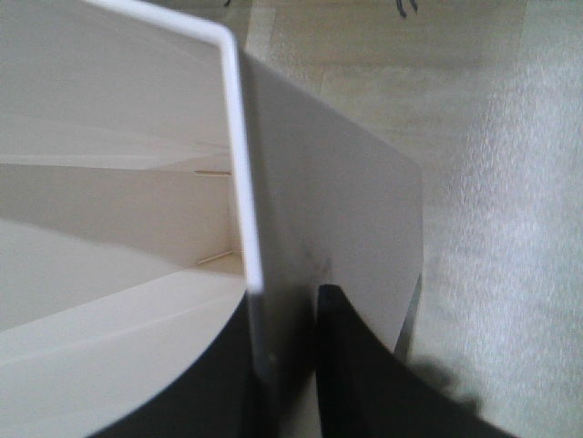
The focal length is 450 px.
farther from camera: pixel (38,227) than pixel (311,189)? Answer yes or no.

Yes

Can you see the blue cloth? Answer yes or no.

No

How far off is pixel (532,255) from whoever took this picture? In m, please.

0.641 m

